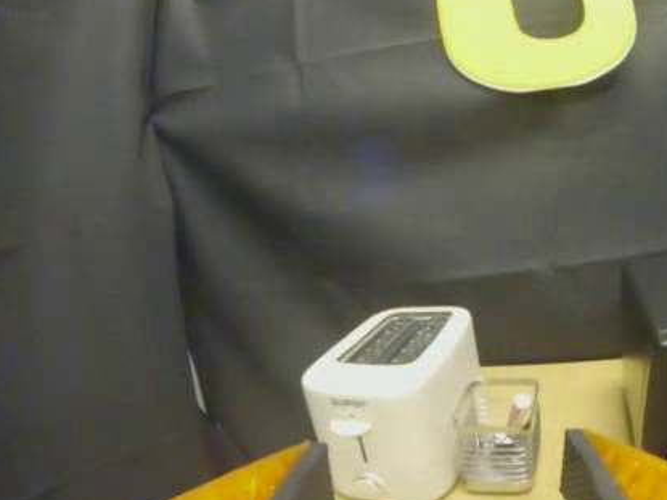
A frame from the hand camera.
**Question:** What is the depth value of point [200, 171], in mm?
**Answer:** roughly 852 millimeters

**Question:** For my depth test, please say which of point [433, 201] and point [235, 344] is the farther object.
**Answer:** point [235, 344]

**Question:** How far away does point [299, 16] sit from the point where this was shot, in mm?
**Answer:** roughly 795 millimeters

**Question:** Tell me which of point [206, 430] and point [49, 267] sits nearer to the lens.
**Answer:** point [49, 267]

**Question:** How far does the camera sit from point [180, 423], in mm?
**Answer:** roughly 808 millimeters

